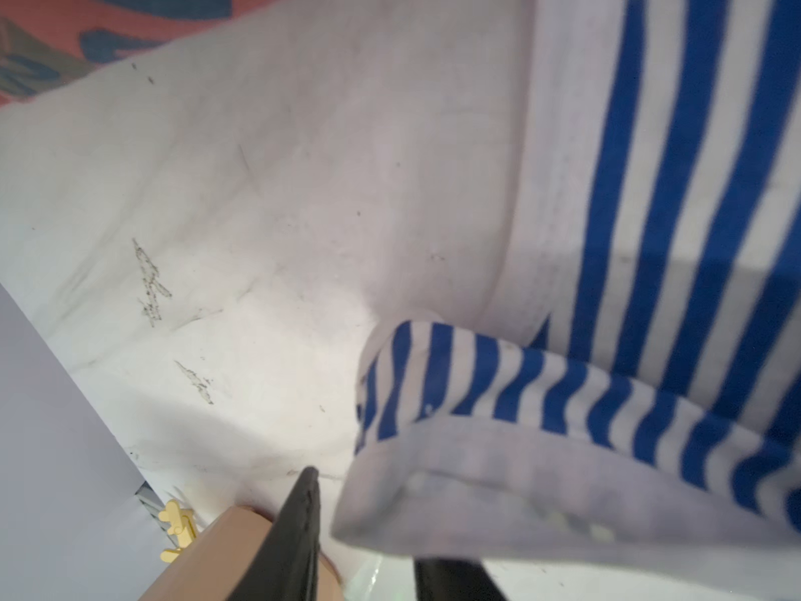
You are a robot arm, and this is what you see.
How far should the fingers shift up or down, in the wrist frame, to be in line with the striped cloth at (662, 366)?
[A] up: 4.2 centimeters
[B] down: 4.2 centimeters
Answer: [A]
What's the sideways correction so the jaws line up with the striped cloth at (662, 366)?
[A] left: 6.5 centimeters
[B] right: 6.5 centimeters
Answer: [B]
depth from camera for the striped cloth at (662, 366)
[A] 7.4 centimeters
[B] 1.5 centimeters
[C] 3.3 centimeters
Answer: [A]
